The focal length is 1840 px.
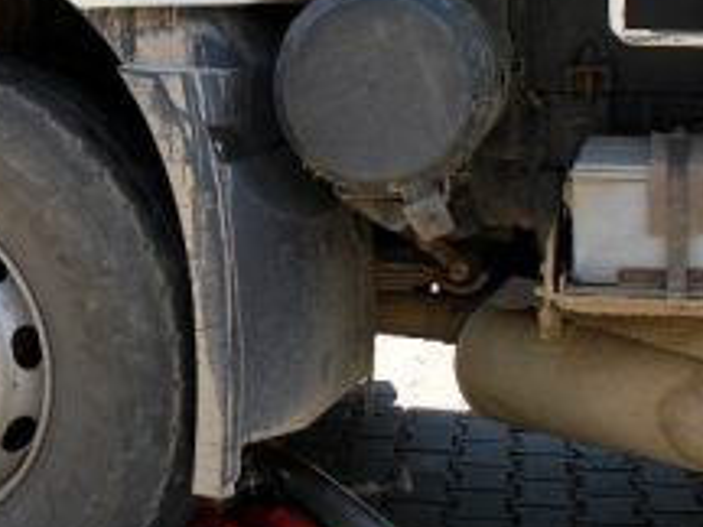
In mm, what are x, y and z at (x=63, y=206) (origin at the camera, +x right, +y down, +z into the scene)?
(-586, -117, 3721)

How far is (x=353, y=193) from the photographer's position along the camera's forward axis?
368 centimetres

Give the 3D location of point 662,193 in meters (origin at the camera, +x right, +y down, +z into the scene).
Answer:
(0.59, -0.13, 3.58)

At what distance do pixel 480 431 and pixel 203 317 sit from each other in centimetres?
251

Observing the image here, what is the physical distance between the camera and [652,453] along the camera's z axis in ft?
13.5

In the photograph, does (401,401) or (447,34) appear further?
(401,401)

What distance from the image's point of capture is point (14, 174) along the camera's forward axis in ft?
12.3

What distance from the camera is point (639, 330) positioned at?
13.0 feet

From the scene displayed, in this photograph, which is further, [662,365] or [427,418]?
[427,418]

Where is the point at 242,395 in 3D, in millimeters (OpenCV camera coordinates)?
(-216, 262, 3651)

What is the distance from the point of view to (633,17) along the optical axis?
3848 millimetres

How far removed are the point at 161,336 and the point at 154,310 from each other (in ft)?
0.18

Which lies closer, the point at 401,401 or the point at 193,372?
the point at 193,372

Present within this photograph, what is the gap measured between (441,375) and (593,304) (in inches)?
119

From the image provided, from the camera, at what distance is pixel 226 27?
3711 millimetres

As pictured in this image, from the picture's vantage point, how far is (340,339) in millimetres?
4063

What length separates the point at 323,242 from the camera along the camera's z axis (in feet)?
13.0

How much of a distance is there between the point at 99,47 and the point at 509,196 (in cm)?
99

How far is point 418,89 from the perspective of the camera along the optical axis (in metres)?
3.52

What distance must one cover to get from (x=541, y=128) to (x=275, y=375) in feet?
2.55

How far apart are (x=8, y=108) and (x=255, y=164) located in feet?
1.72
